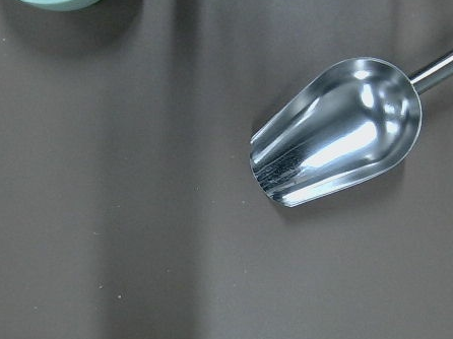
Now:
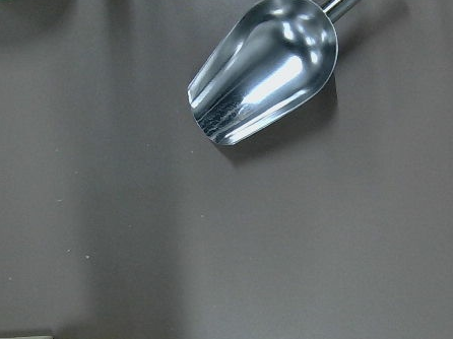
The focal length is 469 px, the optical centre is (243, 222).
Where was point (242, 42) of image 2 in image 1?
[316, 99]
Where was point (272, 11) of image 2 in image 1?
[353, 73]
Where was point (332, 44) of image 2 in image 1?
[415, 116]
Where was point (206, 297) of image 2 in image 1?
out of view
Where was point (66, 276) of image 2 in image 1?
[95, 313]
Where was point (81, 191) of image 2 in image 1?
[121, 227]
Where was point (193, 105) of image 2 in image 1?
[253, 159]
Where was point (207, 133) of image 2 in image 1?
[264, 187]
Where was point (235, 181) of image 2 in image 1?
[284, 240]
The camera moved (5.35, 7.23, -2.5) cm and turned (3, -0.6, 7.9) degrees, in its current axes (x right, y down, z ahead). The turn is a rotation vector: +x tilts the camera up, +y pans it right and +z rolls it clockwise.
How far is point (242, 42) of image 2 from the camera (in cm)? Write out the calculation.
In image 1: (316, 99)
Lens distortion: small
With the camera's turn undone = (316, 99) rotated by (-3, 0.6, -7.9) degrees = (304, 116)
Shift in y = 116 - 42 = 74 px
Pixels from centre = 116 - 222 = -106 px
Depth = (focal length × move down - pixels from centre × move ahead) / shift = (469 × 7.23 - (-106) × (-2.5)) / 74 = (3390.87 - 265) / 74 = 3125.87 / 74 = 42.2 cm
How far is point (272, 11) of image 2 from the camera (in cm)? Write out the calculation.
In image 1: (353, 73)
Lens distortion: small
With the camera's turn undone = (353, 73) rotated by (-3, 0.6, -7.9) degrees = (337, 85)
Shift in y = 85 - 11 = 74 px
Pixels from centre = 85 - 222 = -137 px
Depth = (focal length × move down - pixels from centre × move ahead) / shift = (469 × 7.23 - (-137) × (-2.5)) / 74 = (3390.87 - 342.5) / 74 = 3048.37 / 74 = 41.2 cm
